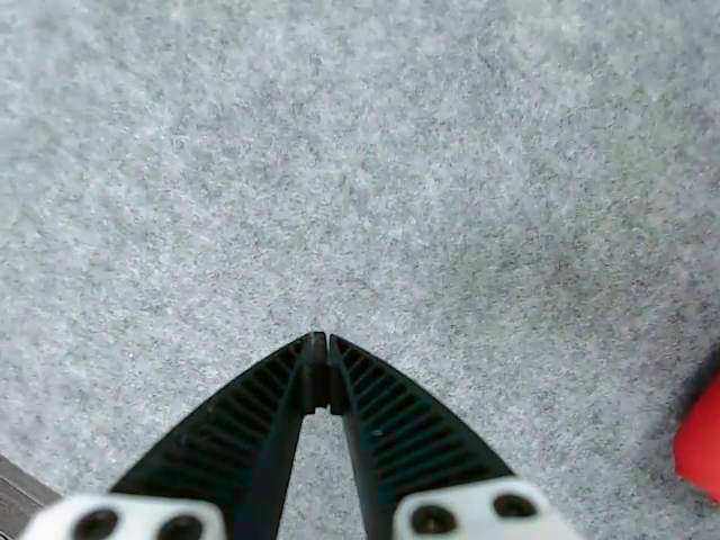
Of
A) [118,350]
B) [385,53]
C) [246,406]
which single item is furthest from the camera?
[118,350]

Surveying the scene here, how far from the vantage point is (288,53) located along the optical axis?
0.18m

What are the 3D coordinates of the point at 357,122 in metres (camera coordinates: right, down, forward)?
(0.004, -0.051, 0.182)

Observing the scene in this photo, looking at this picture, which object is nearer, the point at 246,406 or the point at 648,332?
the point at 246,406

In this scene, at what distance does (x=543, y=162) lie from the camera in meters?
0.18

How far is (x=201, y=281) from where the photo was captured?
203mm

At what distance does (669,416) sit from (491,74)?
154 mm

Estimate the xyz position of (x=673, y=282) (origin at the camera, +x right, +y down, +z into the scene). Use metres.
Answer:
(0.122, 0.006, 0.192)

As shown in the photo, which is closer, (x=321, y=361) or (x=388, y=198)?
(x=321, y=361)

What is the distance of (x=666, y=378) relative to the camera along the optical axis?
203mm

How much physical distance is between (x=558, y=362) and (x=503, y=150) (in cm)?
8.7

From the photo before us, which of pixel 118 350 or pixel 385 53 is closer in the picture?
pixel 385 53

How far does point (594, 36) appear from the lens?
0.17 m

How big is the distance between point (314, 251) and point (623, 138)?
0.383ft

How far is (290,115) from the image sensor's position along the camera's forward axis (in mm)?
183

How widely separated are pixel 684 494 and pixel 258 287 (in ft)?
0.66

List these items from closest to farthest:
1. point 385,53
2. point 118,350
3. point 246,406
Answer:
point 246,406, point 385,53, point 118,350

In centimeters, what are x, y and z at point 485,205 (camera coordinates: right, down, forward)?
(5.1, -2.2, 18.8)

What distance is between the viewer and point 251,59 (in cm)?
17.8

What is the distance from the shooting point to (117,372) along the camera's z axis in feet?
0.71

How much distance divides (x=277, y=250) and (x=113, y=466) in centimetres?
12.9

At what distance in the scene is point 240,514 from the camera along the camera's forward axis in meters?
0.08

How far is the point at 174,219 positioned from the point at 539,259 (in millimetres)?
139
